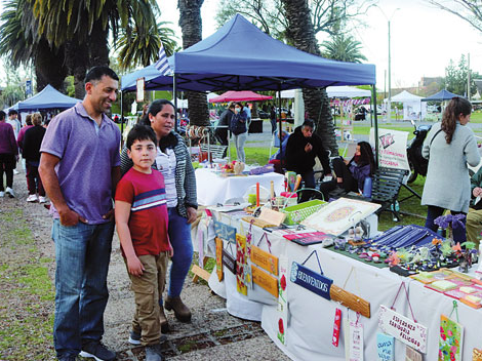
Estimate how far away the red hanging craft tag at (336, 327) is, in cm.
326.0
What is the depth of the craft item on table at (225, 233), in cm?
462.1
